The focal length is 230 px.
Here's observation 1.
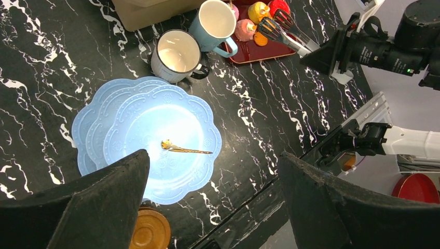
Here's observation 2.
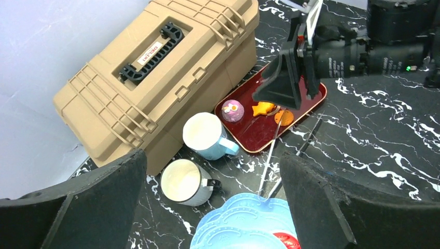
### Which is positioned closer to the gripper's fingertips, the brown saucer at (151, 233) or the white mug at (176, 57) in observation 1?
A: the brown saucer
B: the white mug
B

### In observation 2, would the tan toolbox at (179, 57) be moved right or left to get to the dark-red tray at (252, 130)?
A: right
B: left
A

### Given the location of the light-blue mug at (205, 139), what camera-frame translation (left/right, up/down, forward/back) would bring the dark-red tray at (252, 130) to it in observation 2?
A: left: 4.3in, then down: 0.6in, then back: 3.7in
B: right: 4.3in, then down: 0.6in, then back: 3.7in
A

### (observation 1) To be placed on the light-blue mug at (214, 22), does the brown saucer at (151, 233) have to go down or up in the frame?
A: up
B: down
A

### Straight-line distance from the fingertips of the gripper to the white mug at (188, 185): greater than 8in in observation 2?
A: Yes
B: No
A

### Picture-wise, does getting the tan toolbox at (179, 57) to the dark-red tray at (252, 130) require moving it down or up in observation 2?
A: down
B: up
A

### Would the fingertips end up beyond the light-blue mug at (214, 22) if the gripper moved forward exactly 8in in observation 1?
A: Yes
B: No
B

